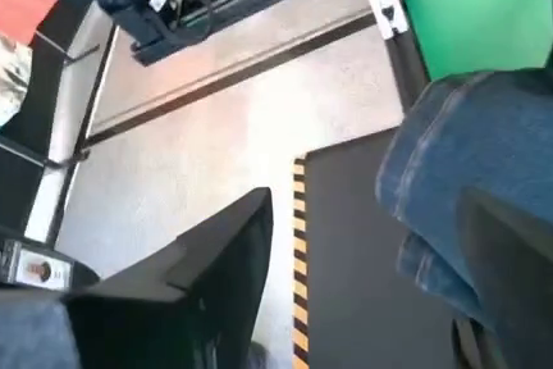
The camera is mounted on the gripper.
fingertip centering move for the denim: right 7.3 centimetres, up 0.2 centimetres
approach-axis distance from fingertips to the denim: 6.8 centimetres
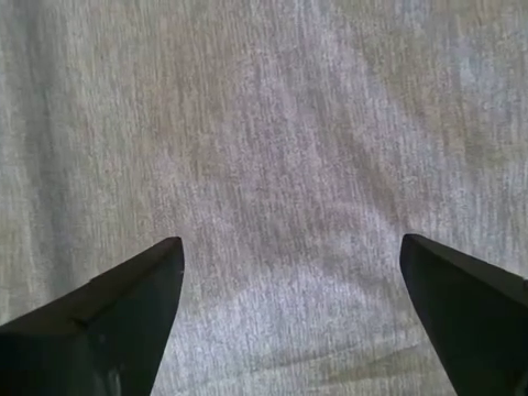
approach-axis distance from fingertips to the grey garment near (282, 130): 6.2 centimetres
